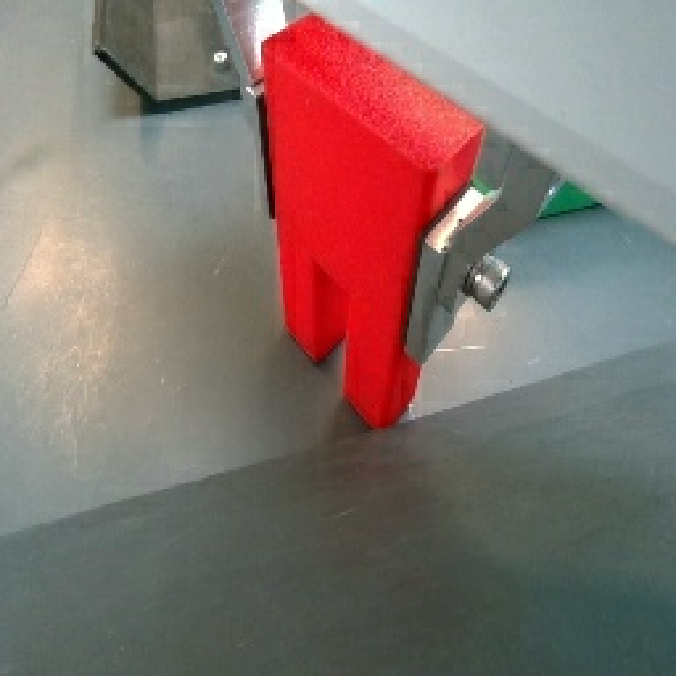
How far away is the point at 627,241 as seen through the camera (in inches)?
9.26

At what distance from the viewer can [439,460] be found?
0.439 feet

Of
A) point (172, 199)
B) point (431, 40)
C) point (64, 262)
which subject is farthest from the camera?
point (172, 199)

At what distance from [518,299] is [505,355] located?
0.030m

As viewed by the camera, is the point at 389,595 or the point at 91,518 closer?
the point at 389,595

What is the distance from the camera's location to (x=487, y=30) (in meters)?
0.066

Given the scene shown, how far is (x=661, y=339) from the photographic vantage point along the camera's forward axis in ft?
0.674

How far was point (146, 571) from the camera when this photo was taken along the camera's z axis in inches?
4.25

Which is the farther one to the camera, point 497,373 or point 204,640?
point 497,373

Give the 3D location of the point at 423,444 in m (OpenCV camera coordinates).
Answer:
(0.034, 0.029, 0.148)

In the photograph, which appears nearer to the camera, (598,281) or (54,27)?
(598,281)

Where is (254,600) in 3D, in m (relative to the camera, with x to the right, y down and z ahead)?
(-0.017, 0.044, 0.090)

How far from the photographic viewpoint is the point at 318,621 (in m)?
0.081

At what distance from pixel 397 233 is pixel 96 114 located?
0.254 metres

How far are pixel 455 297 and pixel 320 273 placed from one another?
0.062 metres

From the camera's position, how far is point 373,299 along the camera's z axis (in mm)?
138

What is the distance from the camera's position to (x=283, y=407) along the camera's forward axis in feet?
0.600

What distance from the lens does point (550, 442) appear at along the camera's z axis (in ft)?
0.427

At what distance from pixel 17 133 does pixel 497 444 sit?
312 mm

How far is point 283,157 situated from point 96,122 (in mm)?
200

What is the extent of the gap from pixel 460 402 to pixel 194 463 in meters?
0.118

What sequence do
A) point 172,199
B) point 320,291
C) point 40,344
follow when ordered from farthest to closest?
point 172,199
point 40,344
point 320,291

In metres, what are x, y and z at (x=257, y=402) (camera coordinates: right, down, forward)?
(-0.032, 0.022, 0.184)
